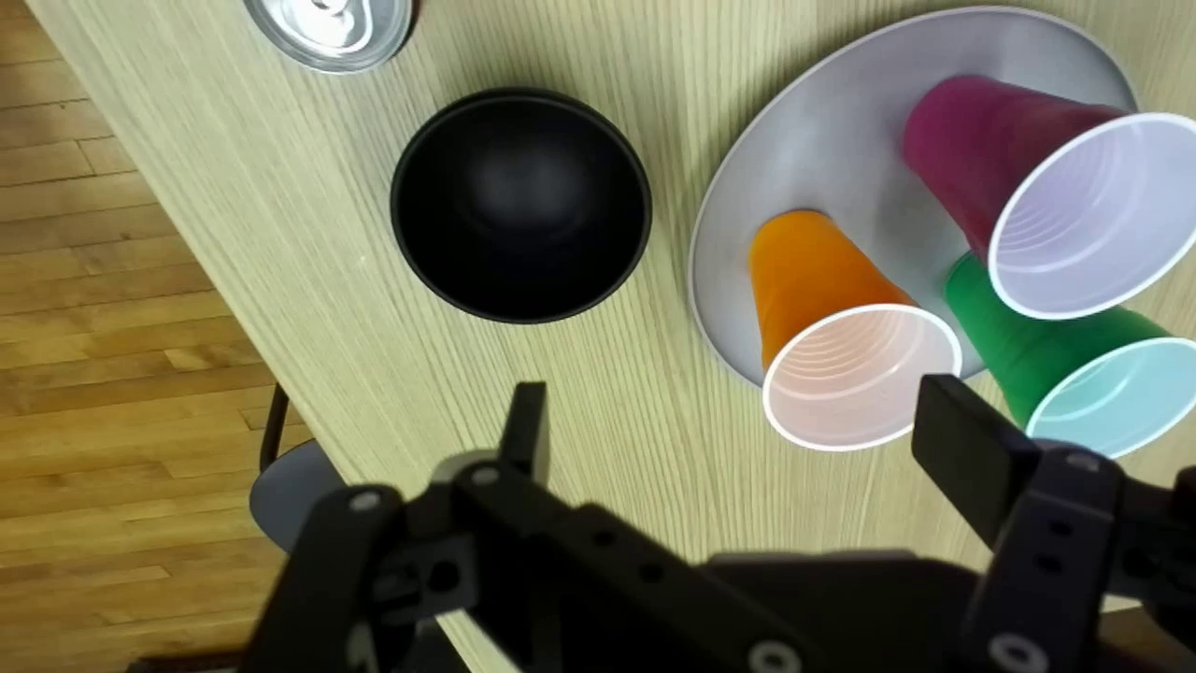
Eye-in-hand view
Question: Which is further into the scene, the orange cup at (822, 281) or the grey plate at (738, 252)? Reply in plain English.
Answer: The grey plate.

Question: I'd like to know the width of the black bowl at (520, 206). In m, please. Reply in plain English.
Answer: Around 0.121 metres, I'd say.

Question: how far is it the green cup at (1009, 328) to the purple cup at (981, 159)
In m, please. Reply in plain English.
Answer: They're about 0.123 metres apart.

Question: Which has the lower depth value, the purple cup at (981, 159) or the green cup at (1009, 328)? Reply in plain English.
Answer: The purple cup.

